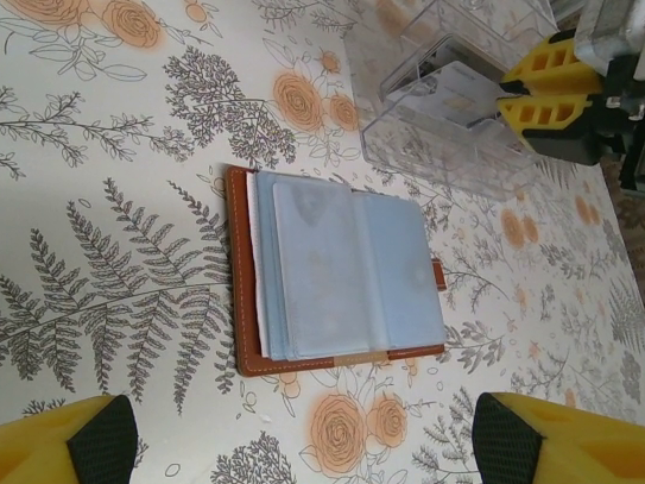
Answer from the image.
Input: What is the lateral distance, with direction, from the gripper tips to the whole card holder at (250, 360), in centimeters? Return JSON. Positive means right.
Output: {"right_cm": -2.3}
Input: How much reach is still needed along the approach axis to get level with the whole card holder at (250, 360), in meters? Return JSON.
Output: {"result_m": 0.097}
